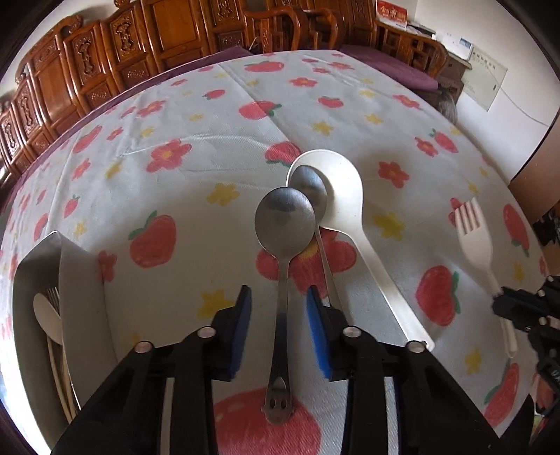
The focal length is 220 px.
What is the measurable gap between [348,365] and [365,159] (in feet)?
0.628

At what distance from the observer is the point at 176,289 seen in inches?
5.54

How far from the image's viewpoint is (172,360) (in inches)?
2.58

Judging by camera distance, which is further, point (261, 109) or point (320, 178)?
point (261, 109)

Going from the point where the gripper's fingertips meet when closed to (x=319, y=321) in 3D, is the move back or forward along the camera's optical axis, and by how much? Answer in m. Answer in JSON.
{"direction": "back", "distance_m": 0.041}

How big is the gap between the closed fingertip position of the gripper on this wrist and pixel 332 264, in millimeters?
45

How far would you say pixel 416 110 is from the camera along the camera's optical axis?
0.260m

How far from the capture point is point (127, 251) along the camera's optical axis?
0.154 m

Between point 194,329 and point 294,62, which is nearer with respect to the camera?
point 194,329

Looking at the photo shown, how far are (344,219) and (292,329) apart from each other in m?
0.086

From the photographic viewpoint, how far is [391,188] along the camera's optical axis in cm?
18.0

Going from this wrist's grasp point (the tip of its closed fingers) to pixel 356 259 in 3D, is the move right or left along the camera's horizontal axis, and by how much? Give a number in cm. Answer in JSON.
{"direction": "right", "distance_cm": 5.6}

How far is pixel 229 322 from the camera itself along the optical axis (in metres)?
0.086

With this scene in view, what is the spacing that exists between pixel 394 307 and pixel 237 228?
12.4cm

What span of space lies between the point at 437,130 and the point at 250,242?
0.327 m

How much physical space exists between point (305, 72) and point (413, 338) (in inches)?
16.52

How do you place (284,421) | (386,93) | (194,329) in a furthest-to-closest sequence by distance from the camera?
1. (386,93)
2. (194,329)
3. (284,421)

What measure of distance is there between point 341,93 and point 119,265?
1.168ft

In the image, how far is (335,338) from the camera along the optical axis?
0.077 m

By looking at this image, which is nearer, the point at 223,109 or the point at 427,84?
the point at 223,109

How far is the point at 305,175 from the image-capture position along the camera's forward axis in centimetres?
15.8

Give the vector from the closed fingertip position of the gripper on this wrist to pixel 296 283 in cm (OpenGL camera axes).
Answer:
(1.2, 0.4, -1.2)

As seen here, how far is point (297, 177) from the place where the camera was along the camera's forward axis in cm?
15.8

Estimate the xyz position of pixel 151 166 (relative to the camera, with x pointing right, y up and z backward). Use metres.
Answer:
(-0.143, 0.080, -0.199)

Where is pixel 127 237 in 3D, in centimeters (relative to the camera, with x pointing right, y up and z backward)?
(-13.8, 0.0, -16.0)

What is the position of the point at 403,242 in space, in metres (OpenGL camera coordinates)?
(0.100, -0.004, -0.155)

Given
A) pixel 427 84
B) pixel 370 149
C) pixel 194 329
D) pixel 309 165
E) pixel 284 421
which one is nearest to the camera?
pixel 284 421
